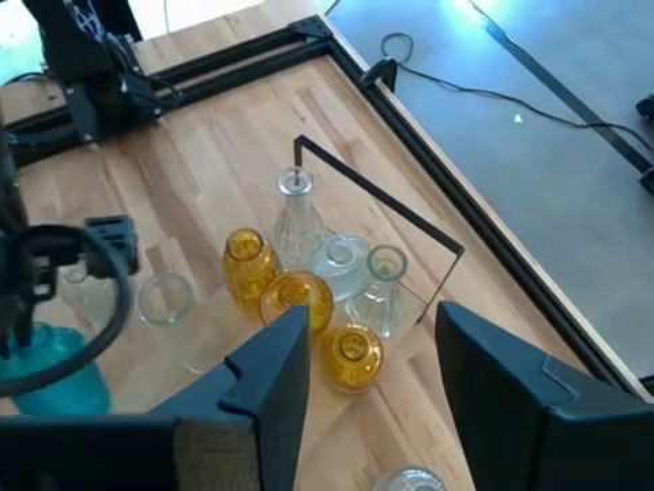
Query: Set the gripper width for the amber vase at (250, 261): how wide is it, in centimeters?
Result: 5.1 cm.
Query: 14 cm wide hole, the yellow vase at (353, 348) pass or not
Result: Yes.
